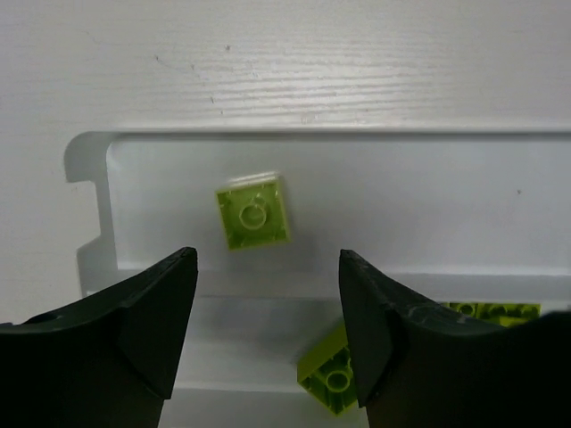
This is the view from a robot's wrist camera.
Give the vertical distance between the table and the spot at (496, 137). Measured up from the table, the spot at (496, 137) is at 0.0cm.
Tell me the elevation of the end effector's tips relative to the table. To bring its tips level with the table, the hand must descend 4.7cm.
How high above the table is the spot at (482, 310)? Relative to the table, the height of the spot at (482, 310) is 2.3cm.
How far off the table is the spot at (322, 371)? The spot at (322, 371) is 2.0cm above the table.
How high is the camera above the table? The lens's height over the table is 18.9cm.
